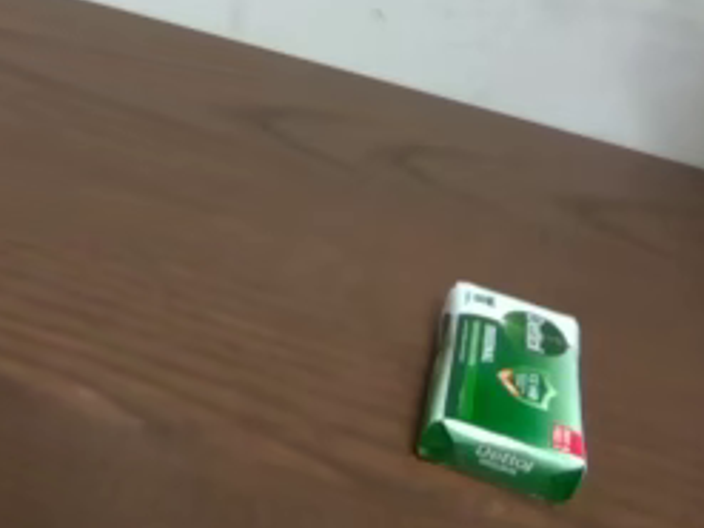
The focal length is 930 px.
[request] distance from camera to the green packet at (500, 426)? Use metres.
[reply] 0.328 m
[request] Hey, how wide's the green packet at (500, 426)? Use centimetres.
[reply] 5.6 cm
